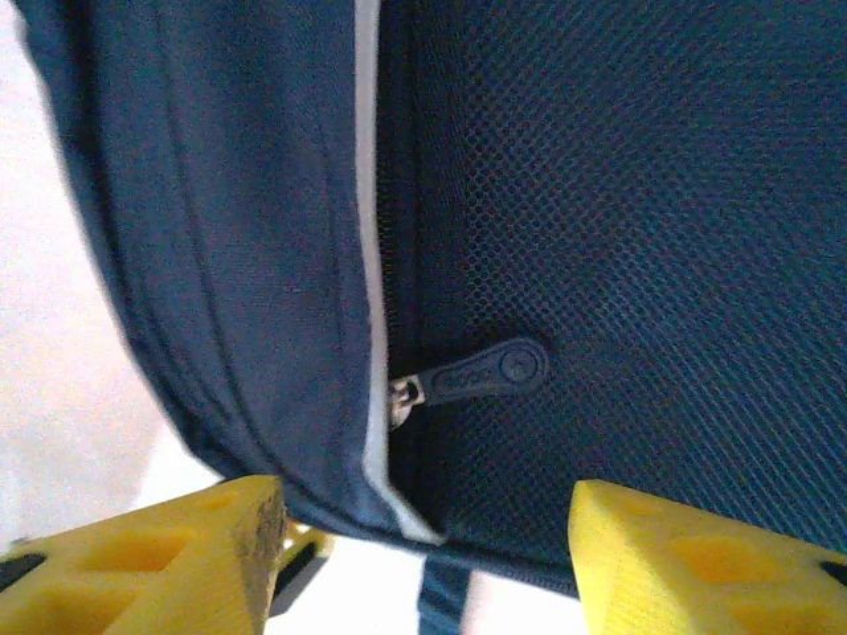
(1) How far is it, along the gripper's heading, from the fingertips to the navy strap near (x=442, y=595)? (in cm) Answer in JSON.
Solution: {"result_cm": 10.5}
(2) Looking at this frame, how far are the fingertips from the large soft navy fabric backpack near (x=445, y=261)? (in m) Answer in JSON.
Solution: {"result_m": 0.060}
